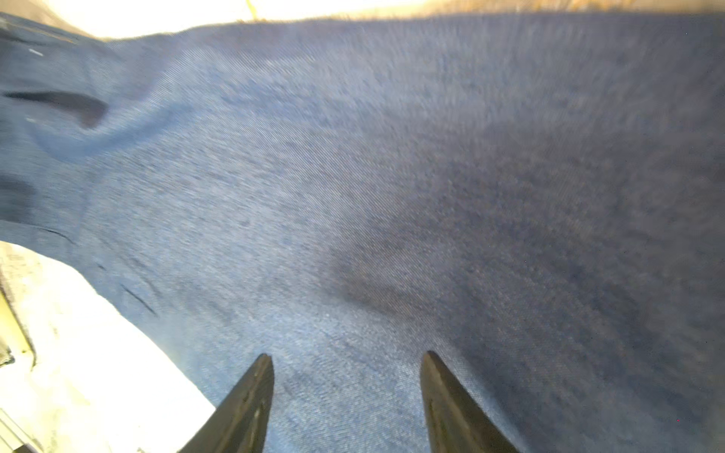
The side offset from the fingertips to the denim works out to 0.004 m left.
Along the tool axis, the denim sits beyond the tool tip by 0.053 m.
